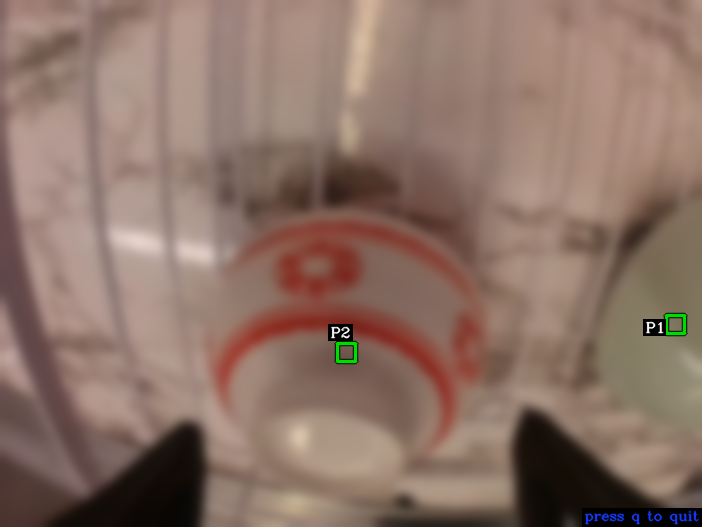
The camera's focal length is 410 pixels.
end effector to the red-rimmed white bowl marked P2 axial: 2.3 cm
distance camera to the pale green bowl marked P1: 12.2 cm
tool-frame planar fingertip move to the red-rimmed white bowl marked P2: left 0.3 cm; up 1.1 cm
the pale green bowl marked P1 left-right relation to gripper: right
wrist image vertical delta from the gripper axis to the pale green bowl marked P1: up 0.4 cm
